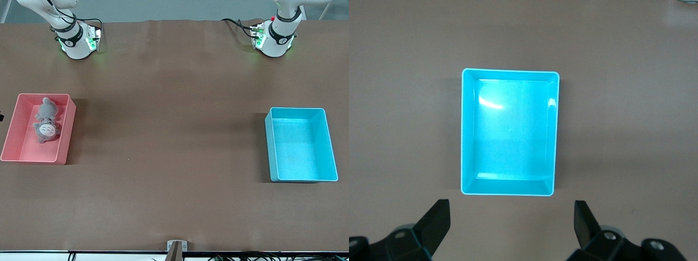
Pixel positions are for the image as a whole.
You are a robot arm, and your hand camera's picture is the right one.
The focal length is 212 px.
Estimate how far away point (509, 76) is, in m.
0.573
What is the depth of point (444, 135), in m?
0.627
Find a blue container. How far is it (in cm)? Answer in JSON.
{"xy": [509, 131], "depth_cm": 63.5}
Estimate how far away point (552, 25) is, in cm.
61.2
